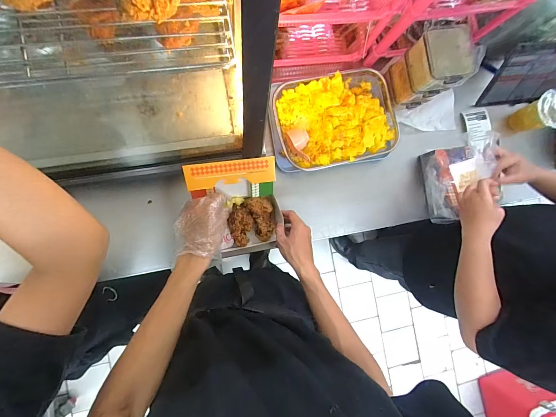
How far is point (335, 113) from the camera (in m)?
0.655
